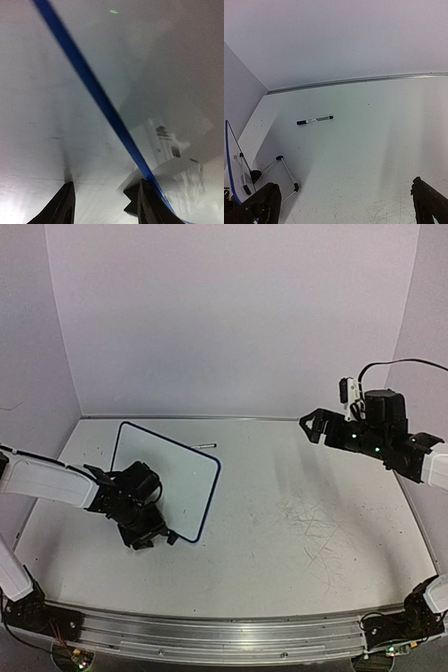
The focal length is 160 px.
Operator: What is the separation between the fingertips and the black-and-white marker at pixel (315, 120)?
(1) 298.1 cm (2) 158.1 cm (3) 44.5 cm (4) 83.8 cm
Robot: 3
